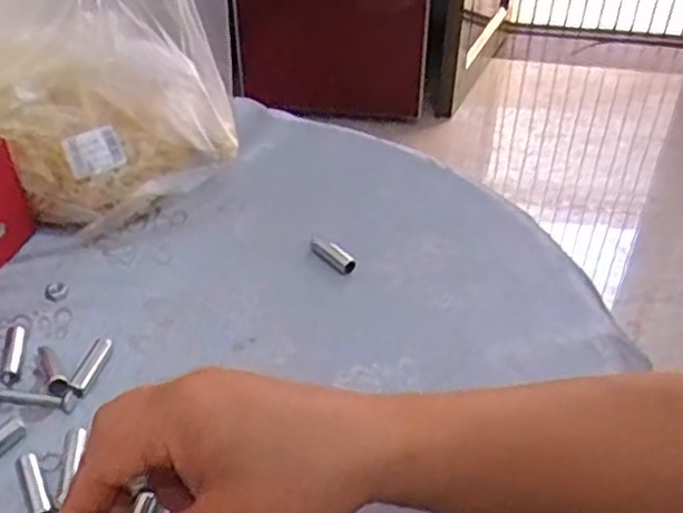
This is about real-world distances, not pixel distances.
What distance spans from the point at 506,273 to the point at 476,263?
0.87 inches

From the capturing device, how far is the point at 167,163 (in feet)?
1.86

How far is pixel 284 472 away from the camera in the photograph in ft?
0.93

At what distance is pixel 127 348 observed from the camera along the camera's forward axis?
1.524 feet

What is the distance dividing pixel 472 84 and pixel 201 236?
2.46m

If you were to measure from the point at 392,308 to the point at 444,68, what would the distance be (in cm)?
179.8

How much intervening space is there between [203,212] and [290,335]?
149 mm

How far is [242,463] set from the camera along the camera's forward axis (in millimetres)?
282

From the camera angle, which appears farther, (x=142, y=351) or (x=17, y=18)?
(x=17, y=18)

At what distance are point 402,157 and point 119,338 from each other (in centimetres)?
29.8

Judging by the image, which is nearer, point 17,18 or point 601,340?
point 601,340

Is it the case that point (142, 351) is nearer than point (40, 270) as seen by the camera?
Yes

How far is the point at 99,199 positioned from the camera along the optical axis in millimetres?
535

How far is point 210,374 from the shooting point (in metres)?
0.32

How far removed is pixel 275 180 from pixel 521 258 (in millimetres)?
211

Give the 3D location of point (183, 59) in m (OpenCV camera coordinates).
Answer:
(-0.114, -0.142, 0.539)

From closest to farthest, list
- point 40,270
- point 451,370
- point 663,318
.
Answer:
1. point 451,370
2. point 40,270
3. point 663,318

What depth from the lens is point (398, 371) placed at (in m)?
0.46

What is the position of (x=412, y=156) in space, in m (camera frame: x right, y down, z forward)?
(0.062, -0.087, 0.651)

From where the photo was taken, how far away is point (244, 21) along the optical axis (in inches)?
98.93

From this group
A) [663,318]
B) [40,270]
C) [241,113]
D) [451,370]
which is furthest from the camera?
[663,318]

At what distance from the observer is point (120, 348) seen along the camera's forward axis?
465 millimetres

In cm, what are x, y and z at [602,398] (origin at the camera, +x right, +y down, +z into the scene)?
(11.9, 6.5, 34.3)
